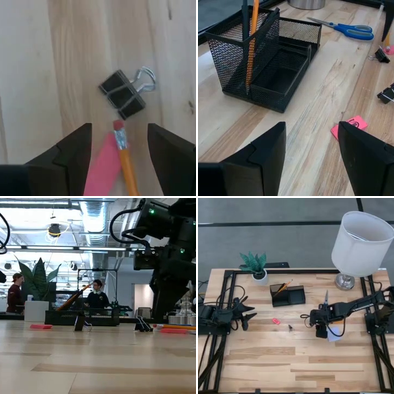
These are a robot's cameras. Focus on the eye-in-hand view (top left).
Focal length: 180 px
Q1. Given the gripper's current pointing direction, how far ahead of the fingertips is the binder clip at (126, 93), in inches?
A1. 0.8 inches

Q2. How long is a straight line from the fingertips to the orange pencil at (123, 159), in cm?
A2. 3.3 centimeters

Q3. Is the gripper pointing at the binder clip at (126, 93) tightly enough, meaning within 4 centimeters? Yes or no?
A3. Yes

